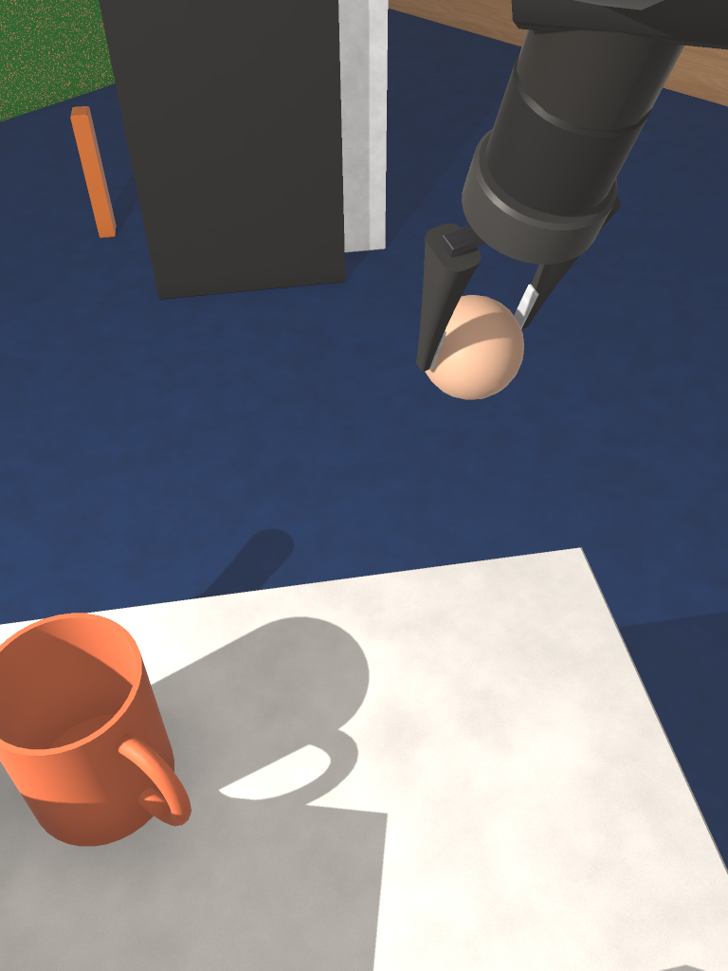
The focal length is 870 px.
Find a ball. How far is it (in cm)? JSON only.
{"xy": [479, 350], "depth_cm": 52.8}
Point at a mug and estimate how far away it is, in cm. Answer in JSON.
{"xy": [66, 705], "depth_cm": 50.1}
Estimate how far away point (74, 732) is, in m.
0.513
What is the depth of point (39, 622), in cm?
45.1
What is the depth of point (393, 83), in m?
3.231
